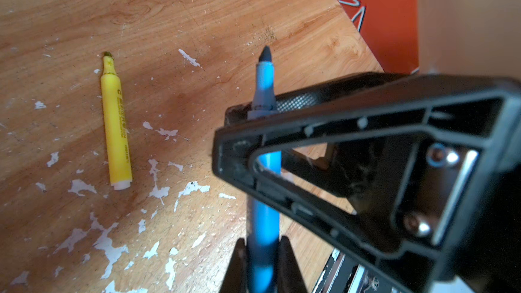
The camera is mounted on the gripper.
Horizontally in the photo, is the path from the yellow plastic felt-tip pen at pixel (113, 105) to the blue pen at pixel (263, 218) to the right or to the left?
1) right 2) left

1

Which way does the blue pen at pixel (263, 218) need to move relative to the camera to reach the yellow plastic felt-tip pen at pixel (113, 105), farther or closer?
1) closer 2) farther

2

Given the yellow plastic felt-tip pen at pixel (113, 105), is the blue pen at pixel (263, 218) down or up from it in the picture?
1) down 2) up

1

